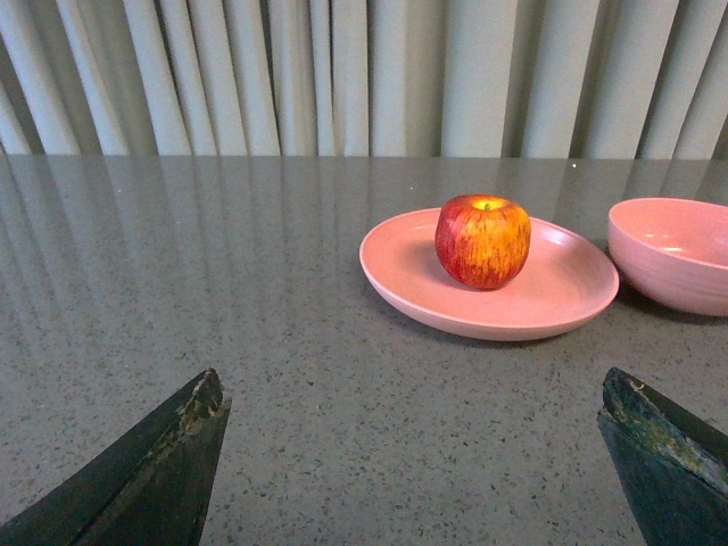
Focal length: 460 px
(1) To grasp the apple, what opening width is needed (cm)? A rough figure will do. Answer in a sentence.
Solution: The span of the apple from edge to edge is 7 cm.
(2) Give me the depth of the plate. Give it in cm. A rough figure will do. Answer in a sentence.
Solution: From the lens, the plate is about 36 cm away.
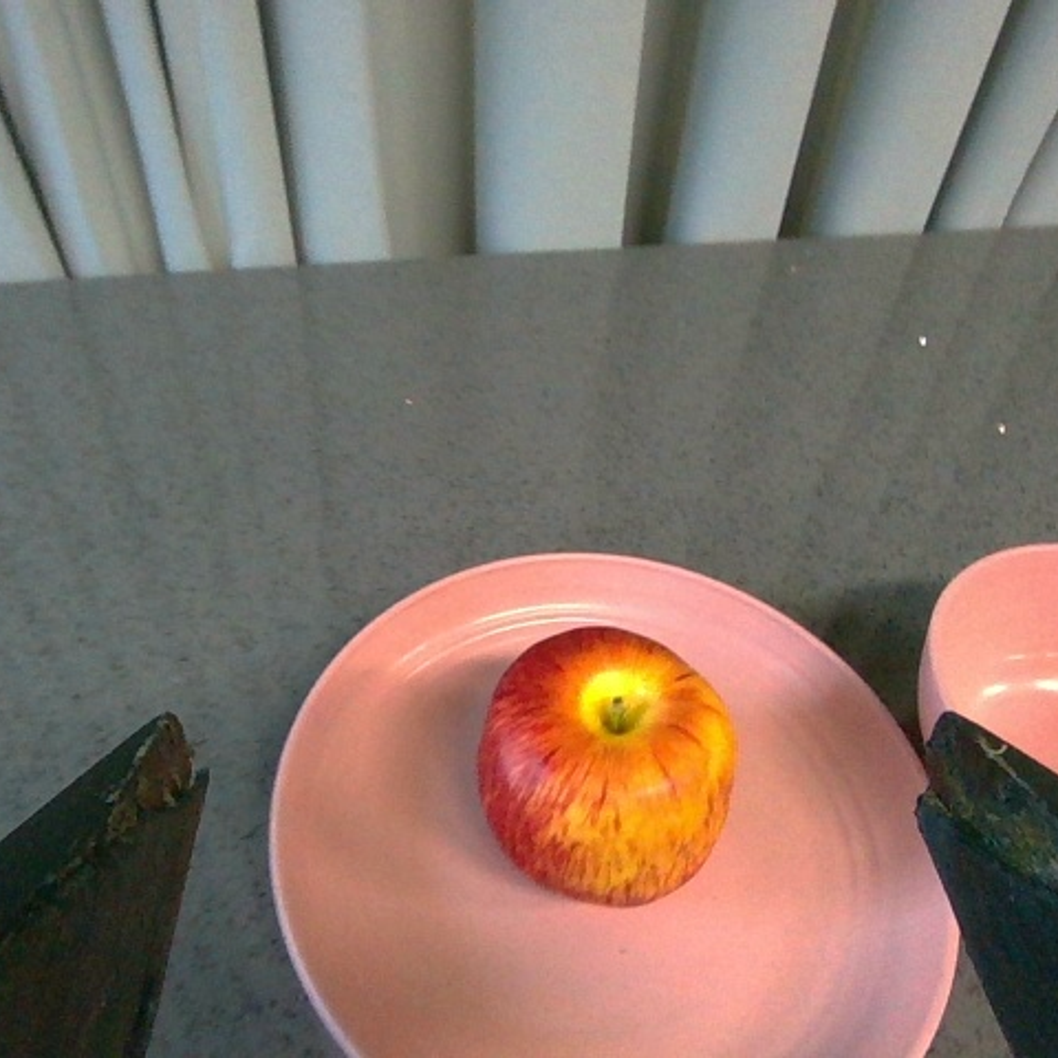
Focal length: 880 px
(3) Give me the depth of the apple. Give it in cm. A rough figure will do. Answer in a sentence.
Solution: From the lens, the apple is about 22 cm away.
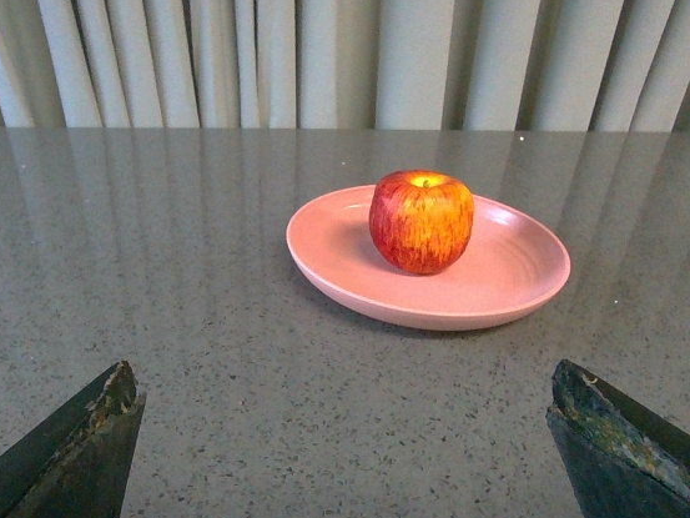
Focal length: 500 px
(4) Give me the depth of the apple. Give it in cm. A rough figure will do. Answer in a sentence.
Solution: From the lens, the apple is about 32 cm away.
